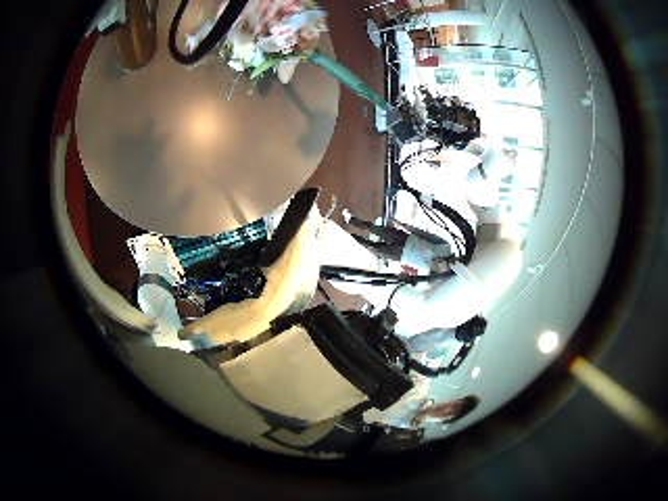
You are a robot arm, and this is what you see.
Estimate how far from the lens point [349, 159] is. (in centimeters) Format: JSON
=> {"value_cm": 219.2}
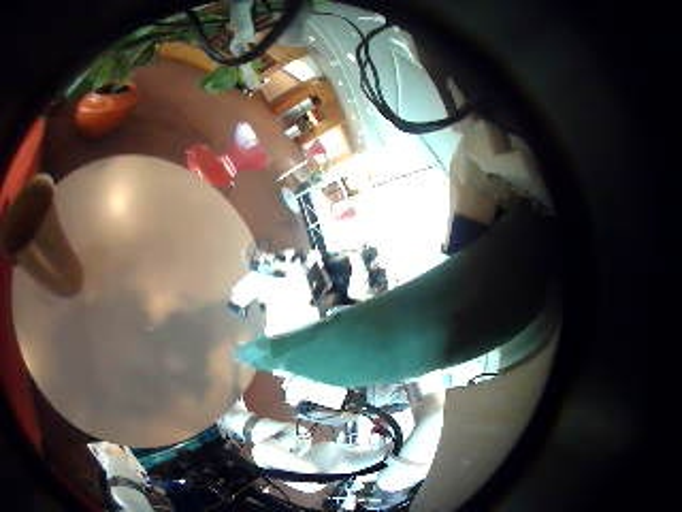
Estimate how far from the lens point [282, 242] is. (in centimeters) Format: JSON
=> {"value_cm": 247.4}
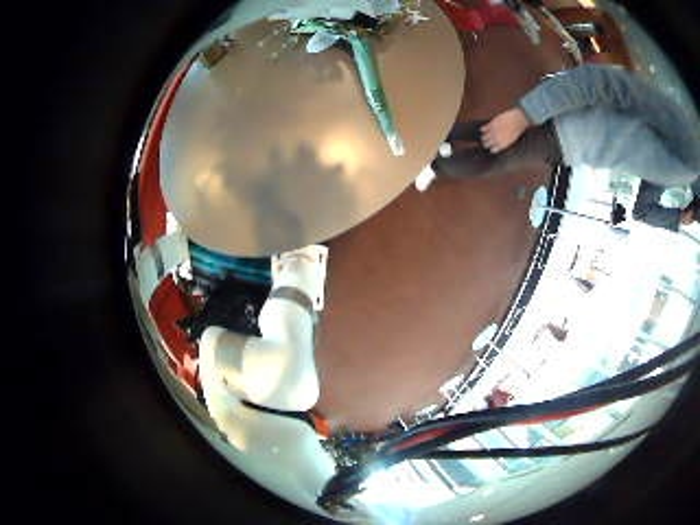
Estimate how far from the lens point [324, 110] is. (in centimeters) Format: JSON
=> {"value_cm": 23.1}
